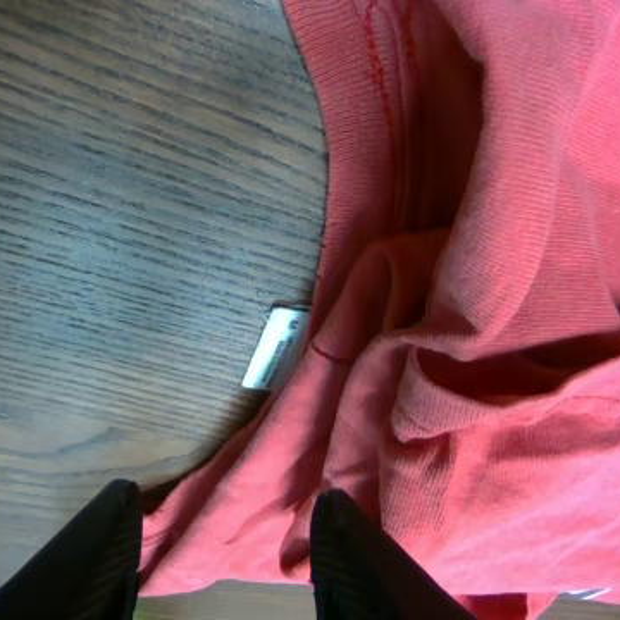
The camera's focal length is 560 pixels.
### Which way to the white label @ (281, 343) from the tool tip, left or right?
For the white label @ (281, 343), it's right.

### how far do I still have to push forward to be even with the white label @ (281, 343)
2.7 inches forward.

